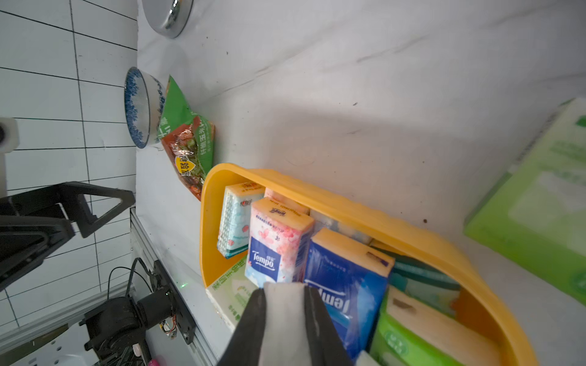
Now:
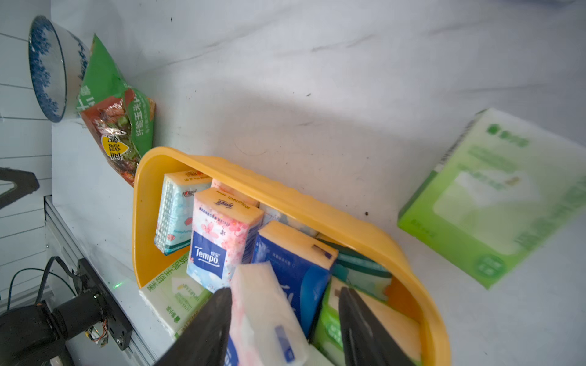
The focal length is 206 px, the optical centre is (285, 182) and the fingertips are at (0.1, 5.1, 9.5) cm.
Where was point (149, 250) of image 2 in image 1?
[213, 254]
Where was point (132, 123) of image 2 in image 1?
[198, 144]
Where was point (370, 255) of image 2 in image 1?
[433, 264]
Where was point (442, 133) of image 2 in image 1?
[512, 130]
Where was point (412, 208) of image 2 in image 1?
[481, 214]
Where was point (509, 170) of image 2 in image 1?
out of view
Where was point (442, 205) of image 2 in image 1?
[520, 210]
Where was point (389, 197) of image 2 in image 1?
[451, 202]
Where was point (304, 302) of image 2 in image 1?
[361, 309]
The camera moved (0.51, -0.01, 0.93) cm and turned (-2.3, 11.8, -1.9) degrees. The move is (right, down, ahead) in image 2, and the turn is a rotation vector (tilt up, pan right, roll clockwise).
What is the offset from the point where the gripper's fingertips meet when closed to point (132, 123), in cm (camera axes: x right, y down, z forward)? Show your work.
Same point in image 1: (198, 144)
Lens distortion: small
Corrected for the turn = (198, 144) rotated by (2.3, -11.8, 1.9) degrees = (143, 126)
Disparity in x = 143 - 132 = 11 px
Pixels from centre = 143 - 285 = -142 px
Depth = (focal length * move right - pixels from centre * move ahead) / disparity = (206 * 0.51 - (-142) * 0.93) / 11 = (105.06 - (-132.06)) / 11 = 237.12 / 11 = 21.6 cm
Right of the camera: about -16.1 cm
Down from the camera: about -5.8 cm
From the fingertips = (right, down, depth) - fingertips = (-16.1, -5.8, 21.6) - (0.1, 5.1, 9.5) = (-16.2, -10.9, 12.1) cm
Would the fingertips close on that exact spot? no
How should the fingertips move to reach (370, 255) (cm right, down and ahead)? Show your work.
Same point in image 1: (433, 264)
Lens distortion: small
Corrected for the turn = (433, 264) rotated by (2.3, -11.8, 1.9) degrees = (373, 250)
Disparity in y = 250 - 255 = -5 px, too small to triangulate
Estimated depth: about 9.7 cm
Right of the camera: about 4.0 cm
Down from the camera: about 3.2 cm
From the fingertips = (right, down, depth) - fingertips = (4.0, 3.2, 9.7) - (0.1, 5.1, 9.5) = (3.9, -1.9, 0.2) cm
Would the fingertips close on that exact spot? maybe
